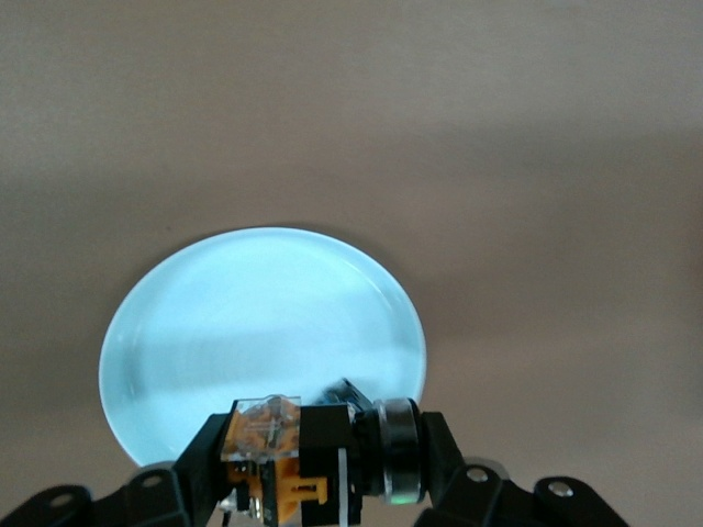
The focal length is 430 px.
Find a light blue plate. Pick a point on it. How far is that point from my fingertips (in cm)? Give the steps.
Where the fingertips would meet: pixel (328, 429), depth ≈ 16.4 cm
Light blue plate: pixel (261, 312), depth ≈ 25.3 cm
Forward = object depth − fingertip depth = 25.3 − 16.4 = 8.9 cm
Right of the fingertips ≈ -4.5 cm
Down from the fingertips ≈ -3.6 cm
Straight-line distance = √(forward² + right² + down²) = √(8.9² + (-4.5)² + (-3.6)²) = 10.6 cm
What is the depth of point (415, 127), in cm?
24.0
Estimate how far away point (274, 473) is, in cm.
12.7
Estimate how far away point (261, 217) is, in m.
0.238
